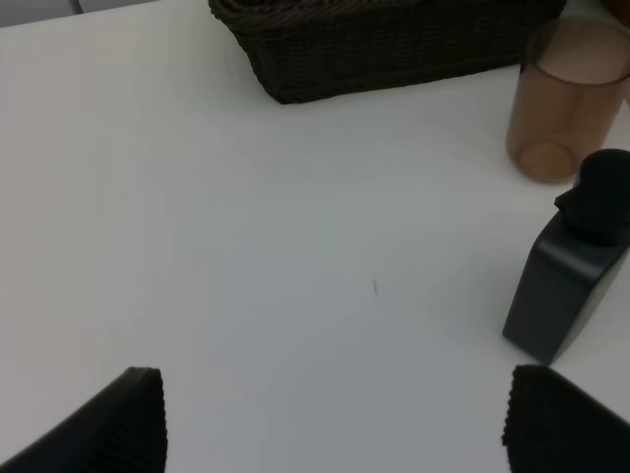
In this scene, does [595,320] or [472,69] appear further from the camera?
[472,69]

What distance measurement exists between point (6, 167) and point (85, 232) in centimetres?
9.7

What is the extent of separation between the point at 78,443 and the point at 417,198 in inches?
14.34

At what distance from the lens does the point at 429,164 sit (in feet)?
1.484

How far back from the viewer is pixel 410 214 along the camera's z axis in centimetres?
42.3

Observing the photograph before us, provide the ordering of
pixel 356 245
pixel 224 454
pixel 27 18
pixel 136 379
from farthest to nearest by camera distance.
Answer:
pixel 27 18, pixel 356 245, pixel 224 454, pixel 136 379

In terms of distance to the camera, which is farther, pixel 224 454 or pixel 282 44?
pixel 282 44

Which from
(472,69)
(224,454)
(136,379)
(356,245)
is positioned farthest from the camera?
(472,69)

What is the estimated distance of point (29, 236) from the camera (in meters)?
0.418

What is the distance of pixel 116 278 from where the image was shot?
0.397 m

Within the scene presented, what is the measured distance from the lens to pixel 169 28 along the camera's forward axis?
55.7 centimetres

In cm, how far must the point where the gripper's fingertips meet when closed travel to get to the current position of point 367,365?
23.8

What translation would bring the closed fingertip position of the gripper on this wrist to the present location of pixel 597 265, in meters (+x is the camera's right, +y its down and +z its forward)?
(0.122, -0.019, 0.151)

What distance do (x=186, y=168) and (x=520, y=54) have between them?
291 millimetres

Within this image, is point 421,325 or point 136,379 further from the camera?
point 421,325

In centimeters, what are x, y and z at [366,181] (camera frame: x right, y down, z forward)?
(3.4, -4.3, 44.3)

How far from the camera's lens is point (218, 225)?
1.385ft

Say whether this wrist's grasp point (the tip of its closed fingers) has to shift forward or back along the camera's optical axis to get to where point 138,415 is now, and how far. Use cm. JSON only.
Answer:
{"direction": "back", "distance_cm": 1.9}

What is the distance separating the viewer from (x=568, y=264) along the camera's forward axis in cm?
28.0

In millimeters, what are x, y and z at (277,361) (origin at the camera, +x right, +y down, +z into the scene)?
(-26, 73, 360)

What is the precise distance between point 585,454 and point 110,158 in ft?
1.418

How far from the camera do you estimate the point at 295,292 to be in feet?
1.274

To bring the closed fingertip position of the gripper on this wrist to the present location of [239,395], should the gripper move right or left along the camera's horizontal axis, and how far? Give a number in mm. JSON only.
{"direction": "left", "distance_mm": 50}

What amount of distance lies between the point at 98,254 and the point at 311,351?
16.3cm

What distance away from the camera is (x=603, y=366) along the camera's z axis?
13.66 inches

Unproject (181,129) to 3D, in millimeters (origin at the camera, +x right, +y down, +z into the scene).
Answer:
(-111, -89, 479)

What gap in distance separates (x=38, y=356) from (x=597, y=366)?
13.00 inches
